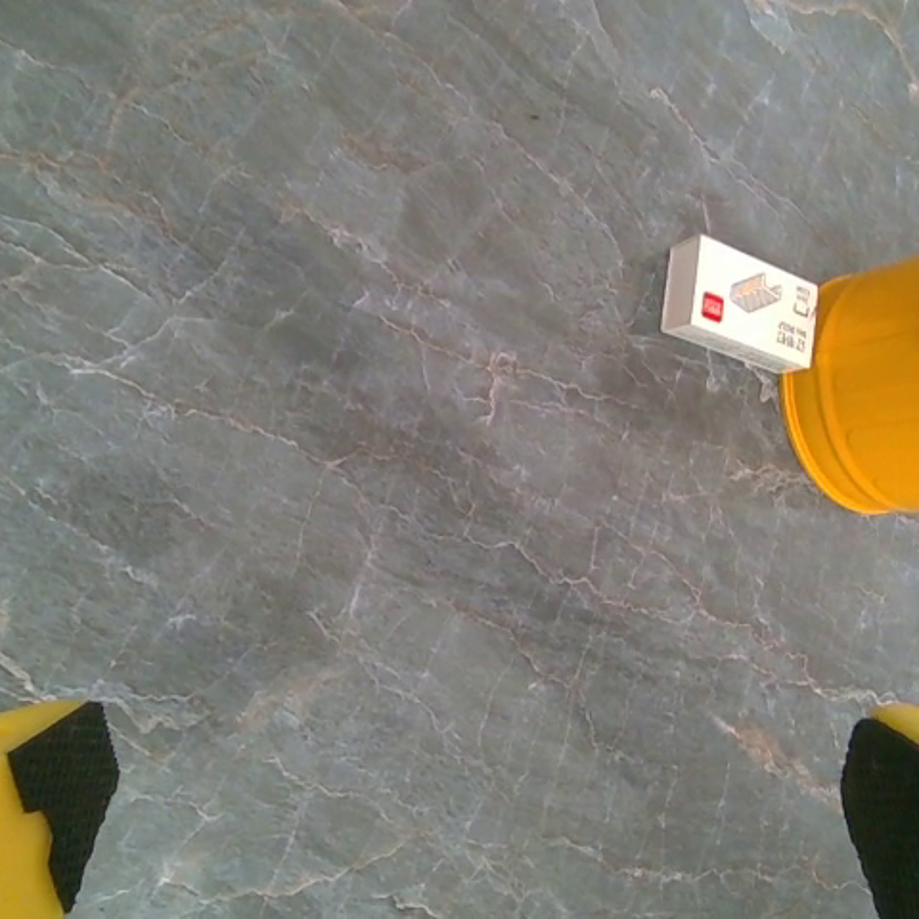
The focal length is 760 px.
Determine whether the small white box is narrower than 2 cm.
nope

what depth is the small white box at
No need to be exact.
24 cm

